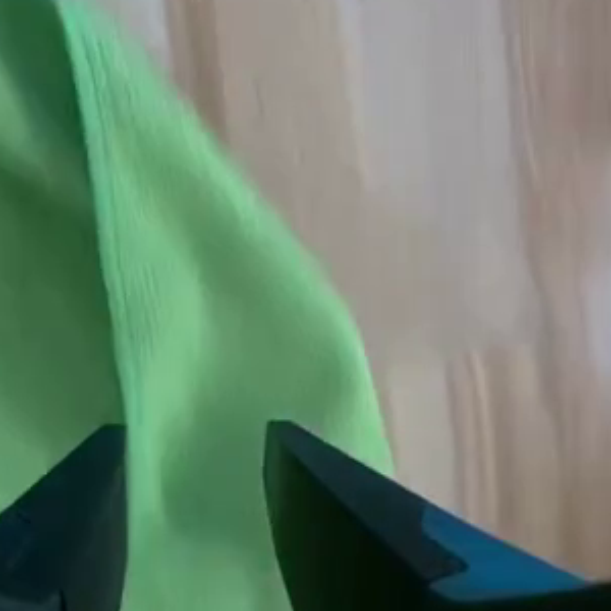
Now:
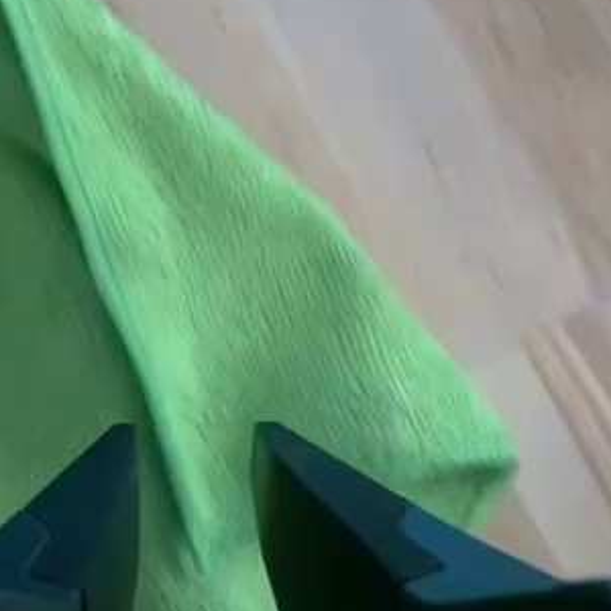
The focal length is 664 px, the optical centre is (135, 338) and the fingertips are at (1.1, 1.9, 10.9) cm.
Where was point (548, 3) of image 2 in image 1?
[599, 55]
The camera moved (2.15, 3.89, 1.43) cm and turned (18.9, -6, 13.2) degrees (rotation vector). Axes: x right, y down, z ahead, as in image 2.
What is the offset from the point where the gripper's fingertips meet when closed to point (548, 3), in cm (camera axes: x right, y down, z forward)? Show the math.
Match in image 1: (599, 55)
Lens distortion: small
Without the rotation = (599, 55) rotated by (-18.9, 6, -13.2) degrees = (601, 177)
Parallax in y = 177 − 3 = 174 px
Pixels from centre = 177 − 338 = -161 px
Depth = (focal length × move down − pixels from centre × move ahead) ÷ parallax = (664 × 3.89 − (-161) × 1.43) ÷ 174 = (2582.96 − (-230.23)) ÷ 174 = 2813.19 ÷ 174 = 16.2 cm
Right of the camera ≈ 10.3 cm
Down from the camera ≈ -8.4 cm
Offset = (right, down, depth) − fingertips = (10.3, -8.4, 16.2) − (1.1, 1.9, 10.9) = (9.2, -10.3, 5.3) cm
Is that point where the fingertips would close? no
